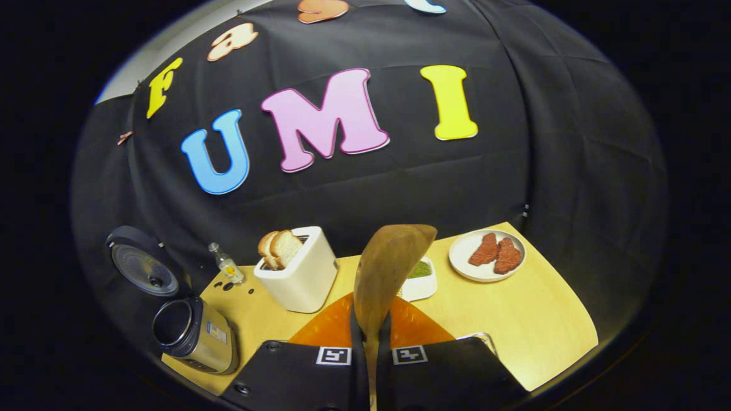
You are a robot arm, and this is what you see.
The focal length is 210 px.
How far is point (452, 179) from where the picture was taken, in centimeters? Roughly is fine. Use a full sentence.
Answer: Point (452, 179) is at a depth of 66 cm.
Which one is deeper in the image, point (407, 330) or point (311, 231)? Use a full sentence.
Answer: Between point (311, 231) and point (407, 330), the more distant from the lens is point (311, 231).
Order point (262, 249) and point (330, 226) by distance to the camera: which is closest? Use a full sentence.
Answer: Of point (262, 249) and point (330, 226), the shallower in depth is point (262, 249).
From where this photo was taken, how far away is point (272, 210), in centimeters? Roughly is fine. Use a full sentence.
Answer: The camera depth at point (272, 210) is 68 cm.
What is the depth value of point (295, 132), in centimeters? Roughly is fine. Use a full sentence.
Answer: The estimated depth of point (295, 132) from the camera is 58 cm.
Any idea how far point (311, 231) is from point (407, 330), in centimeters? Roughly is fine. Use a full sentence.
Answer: The real-world distance between point (311, 231) and point (407, 330) is approximately 48 cm.
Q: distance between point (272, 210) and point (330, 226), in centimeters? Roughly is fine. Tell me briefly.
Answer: Straight-line distance, point (272, 210) to point (330, 226): 22 cm.
